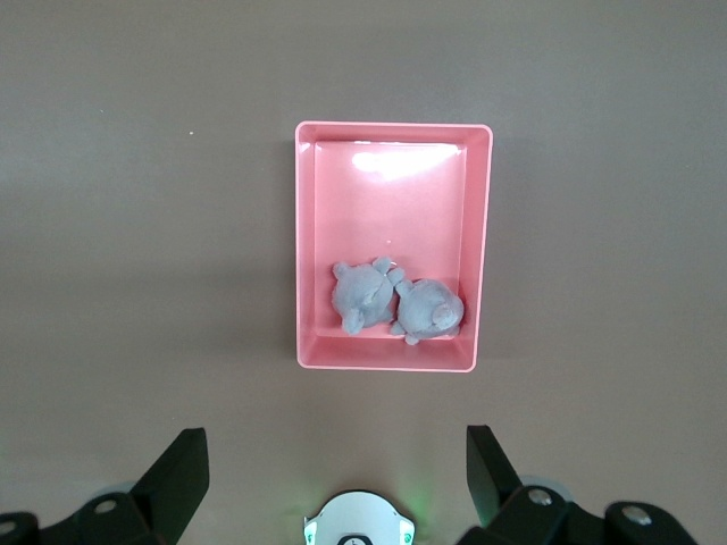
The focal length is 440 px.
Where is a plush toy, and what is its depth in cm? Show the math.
Pixel: (365, 288)
Opposite edges: (368, 265), (368, 326)
Size in the image = 326 - 265 = 61 px
Actual size ≈ 8.7 cm
Distance = focal length · actual size / size in the image = 440 · 8.7 / 61 = 62.8 cm
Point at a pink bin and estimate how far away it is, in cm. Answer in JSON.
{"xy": [394, 190], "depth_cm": 64.5}
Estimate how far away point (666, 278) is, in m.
0.66
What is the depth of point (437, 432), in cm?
71.9
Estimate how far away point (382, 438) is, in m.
0.72
